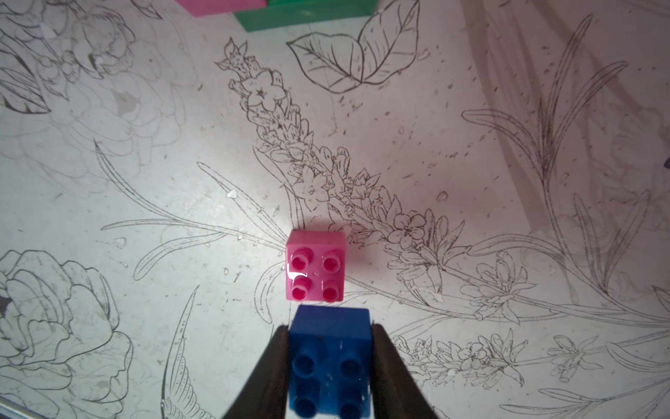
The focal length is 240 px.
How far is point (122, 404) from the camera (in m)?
0.171
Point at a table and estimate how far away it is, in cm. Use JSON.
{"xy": [145, 181], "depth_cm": 13.3}
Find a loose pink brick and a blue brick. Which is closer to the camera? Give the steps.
Loose pink brick: pixel (314, 266), depth: about 12.3 cm
Blue brick: pixel (329, 362), depth: about 8.2 cm
Depths: 8.2 < 12.3
Answer: blue brick
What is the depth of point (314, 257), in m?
0.123
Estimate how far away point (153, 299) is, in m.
0.151
